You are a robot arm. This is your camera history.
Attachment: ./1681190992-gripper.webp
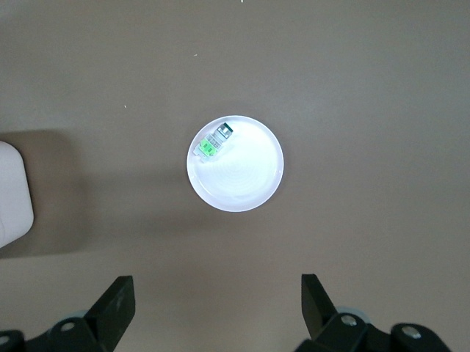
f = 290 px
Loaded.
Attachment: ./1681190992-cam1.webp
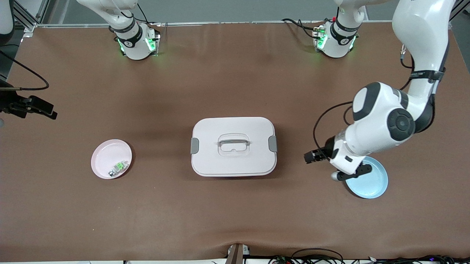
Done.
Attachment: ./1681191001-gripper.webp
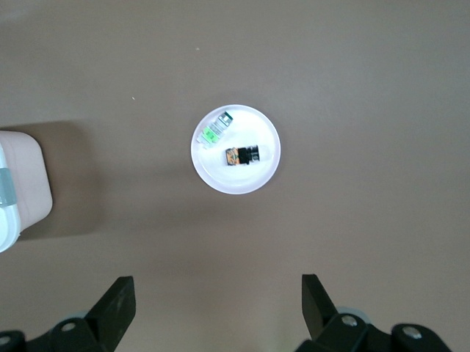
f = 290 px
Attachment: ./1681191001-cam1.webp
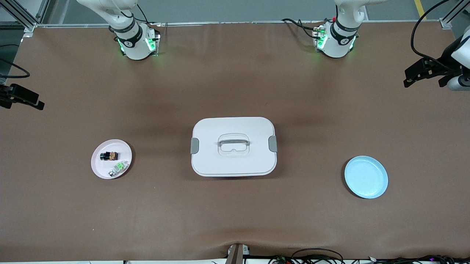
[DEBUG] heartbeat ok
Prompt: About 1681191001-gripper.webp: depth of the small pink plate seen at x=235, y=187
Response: 61.1 cm

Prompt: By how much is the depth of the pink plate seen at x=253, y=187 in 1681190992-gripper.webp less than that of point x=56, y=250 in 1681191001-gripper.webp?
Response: 9.8 cm

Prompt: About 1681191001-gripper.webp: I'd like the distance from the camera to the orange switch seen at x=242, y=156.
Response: 59.6 cm

